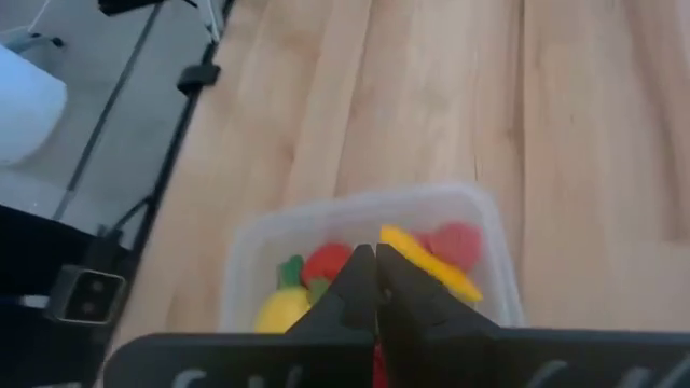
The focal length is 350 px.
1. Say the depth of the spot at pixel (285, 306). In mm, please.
Maybe 208 mm.
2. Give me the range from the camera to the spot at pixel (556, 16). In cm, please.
Roughly 27.3 cm.
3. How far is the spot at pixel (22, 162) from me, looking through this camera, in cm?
Estimated at 210.2 cm.
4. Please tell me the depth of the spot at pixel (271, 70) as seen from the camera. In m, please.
The depth is 0.376 m.
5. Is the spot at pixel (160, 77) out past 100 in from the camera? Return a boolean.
False
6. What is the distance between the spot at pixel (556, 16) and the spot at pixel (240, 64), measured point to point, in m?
roughly 0.314 m
